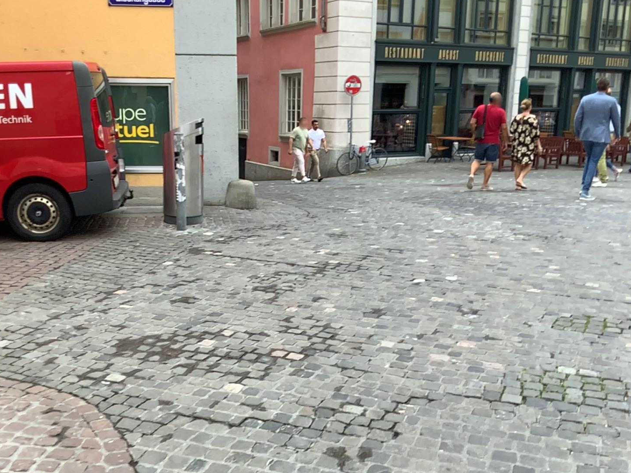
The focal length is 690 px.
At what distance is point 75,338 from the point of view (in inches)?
169

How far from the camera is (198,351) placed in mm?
4107

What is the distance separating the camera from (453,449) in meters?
2.94

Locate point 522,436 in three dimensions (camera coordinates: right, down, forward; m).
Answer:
(0.90, 0.88, 3.06)

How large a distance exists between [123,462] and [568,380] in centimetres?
230

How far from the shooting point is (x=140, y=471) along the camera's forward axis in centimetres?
272

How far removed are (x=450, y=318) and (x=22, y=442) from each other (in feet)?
9.34

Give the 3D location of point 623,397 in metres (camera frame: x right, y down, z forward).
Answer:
(1.52, 0.79, 3.48)

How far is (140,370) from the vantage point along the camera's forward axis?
379cm

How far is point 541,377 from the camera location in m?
3.73

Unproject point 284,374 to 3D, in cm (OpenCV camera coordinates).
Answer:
(-17, 76, 377)

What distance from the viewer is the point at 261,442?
298 centimetres

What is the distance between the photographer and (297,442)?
2984 mm

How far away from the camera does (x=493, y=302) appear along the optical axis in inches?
199
